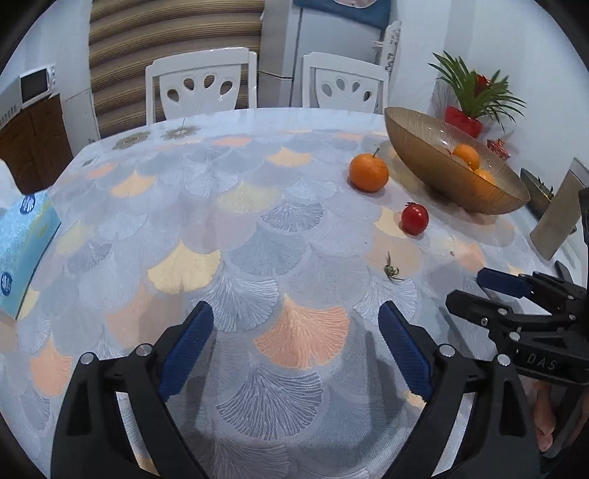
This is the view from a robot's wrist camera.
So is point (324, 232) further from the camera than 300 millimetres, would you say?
no
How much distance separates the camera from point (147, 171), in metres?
around 0.221 metres
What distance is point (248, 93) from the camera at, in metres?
around 0.602 metres
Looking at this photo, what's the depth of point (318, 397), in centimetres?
around 10.0 centimetres
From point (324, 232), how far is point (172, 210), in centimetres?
around 13.6 centimetres
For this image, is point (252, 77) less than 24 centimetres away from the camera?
no
